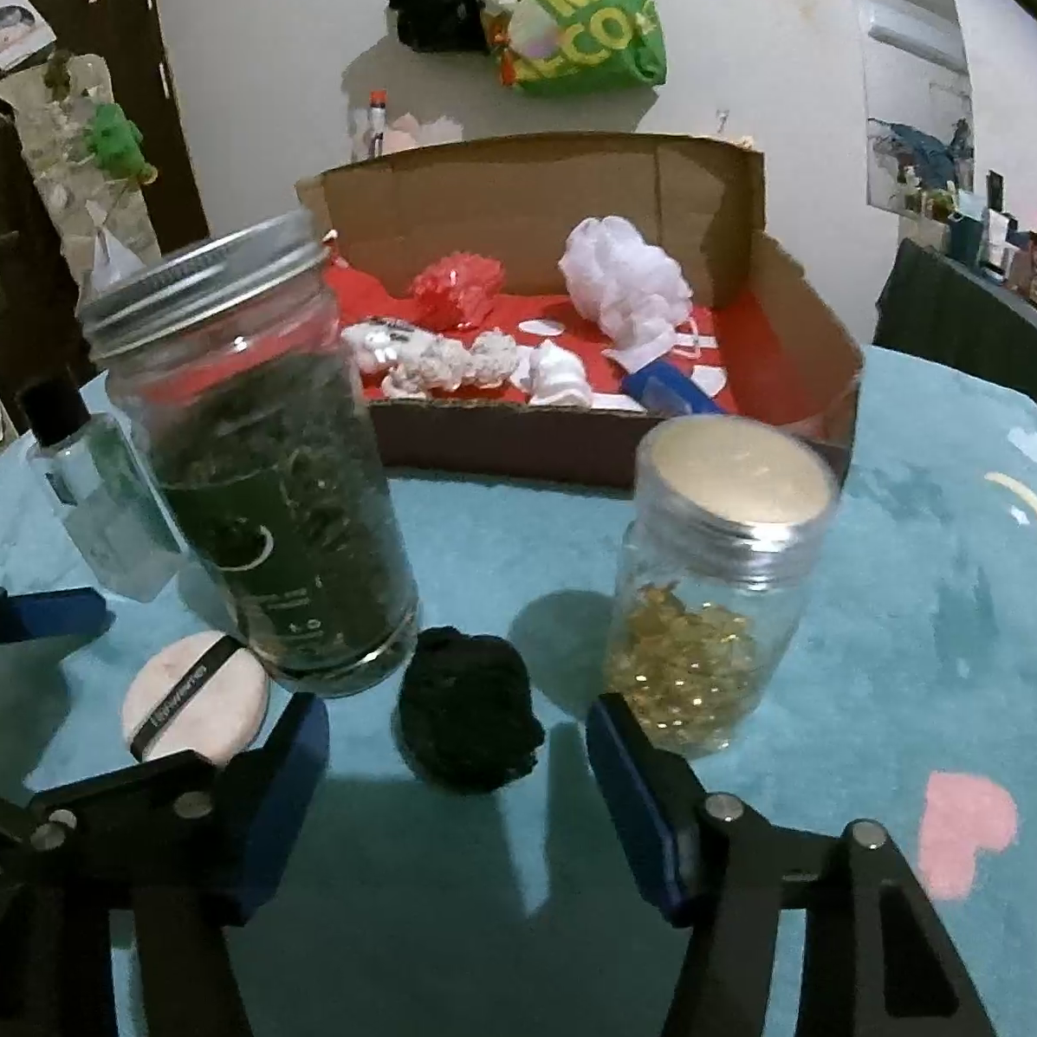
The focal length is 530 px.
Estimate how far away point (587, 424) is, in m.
0.178
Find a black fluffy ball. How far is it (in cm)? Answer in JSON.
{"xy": [469, 716], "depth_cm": 11.8}
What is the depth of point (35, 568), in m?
0.237
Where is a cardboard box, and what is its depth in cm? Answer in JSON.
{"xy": [806, 313], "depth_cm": 18.2}
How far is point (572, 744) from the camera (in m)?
0.135
